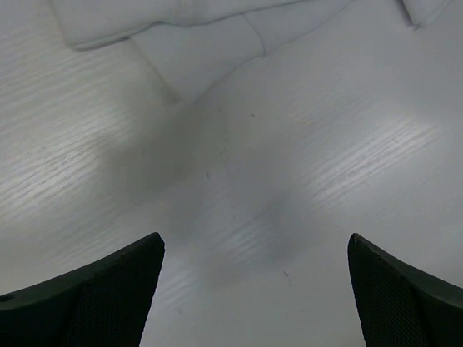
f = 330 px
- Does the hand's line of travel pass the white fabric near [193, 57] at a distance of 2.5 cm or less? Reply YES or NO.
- NO.
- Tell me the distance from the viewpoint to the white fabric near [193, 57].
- I'd estimate 20.1 cm.
